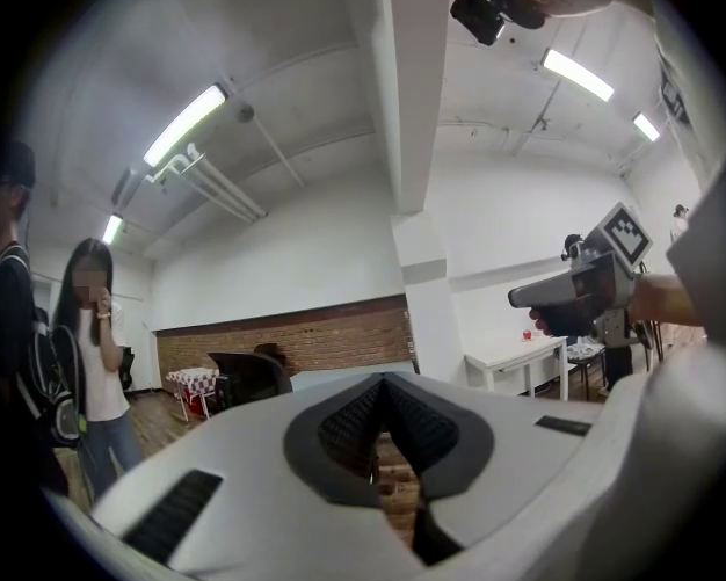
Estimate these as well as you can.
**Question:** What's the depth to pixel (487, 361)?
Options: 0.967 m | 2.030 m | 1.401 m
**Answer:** 0.967 m

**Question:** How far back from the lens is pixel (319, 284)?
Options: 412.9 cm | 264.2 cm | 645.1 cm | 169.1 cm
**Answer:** 169.1 cm

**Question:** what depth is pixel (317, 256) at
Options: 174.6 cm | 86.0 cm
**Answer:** 174.6 cm

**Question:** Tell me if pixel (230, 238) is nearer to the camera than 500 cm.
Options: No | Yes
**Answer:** Yes

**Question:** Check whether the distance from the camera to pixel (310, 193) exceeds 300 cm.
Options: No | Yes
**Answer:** No

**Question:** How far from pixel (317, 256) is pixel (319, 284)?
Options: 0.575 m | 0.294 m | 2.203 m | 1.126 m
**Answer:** 0.294 m

